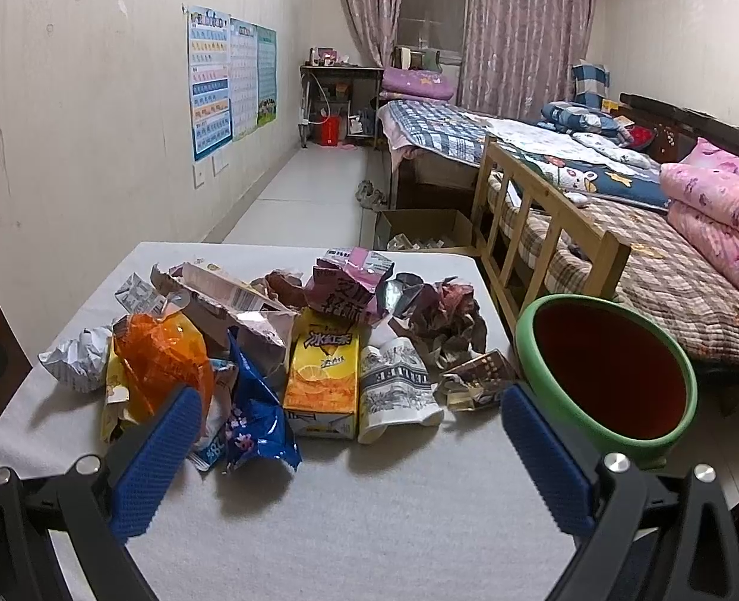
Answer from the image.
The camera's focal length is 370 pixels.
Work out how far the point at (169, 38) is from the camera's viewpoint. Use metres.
About 0.769 metres from the camera.
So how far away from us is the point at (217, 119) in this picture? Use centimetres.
Somewhere near 125.7 centimetres.
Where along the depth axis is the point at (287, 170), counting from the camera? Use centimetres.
It's about 228.6 centimetres away.
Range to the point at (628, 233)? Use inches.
It's about 33.8 inches away.
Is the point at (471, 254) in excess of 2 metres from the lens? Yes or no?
No.
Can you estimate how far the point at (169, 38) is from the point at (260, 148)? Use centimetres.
Approximately 107.9 centimetres.
